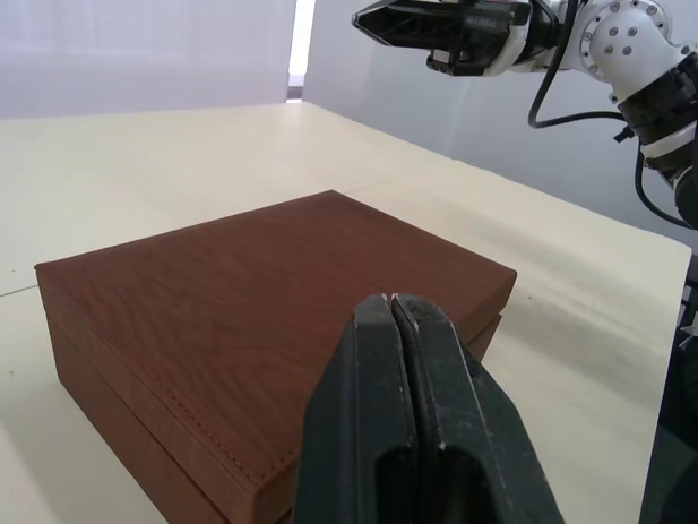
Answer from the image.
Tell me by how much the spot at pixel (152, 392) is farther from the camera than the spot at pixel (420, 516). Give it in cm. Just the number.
9.7
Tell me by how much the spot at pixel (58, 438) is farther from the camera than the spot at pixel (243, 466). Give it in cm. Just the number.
7.8
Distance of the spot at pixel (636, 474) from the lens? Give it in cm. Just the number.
27.6
